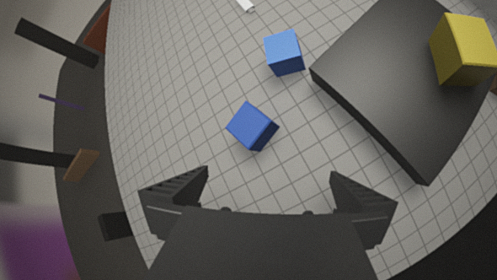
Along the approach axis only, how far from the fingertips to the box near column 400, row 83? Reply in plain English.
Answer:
1.5 centimetres in the pointing direction.
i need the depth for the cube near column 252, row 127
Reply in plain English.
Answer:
Estimated at 17.1 centimetres.
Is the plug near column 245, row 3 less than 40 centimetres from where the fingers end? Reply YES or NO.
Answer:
YES
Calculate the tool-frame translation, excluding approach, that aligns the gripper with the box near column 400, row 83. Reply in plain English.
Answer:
About 10.5 centimetres to the right and 6.8 centimetres up.
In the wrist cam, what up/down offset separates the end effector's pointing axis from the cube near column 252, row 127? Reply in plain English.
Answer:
Looks like 2.6 centimetres up.
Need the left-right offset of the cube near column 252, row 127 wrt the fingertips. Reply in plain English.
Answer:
Just about 1.5 centimetres to the left.
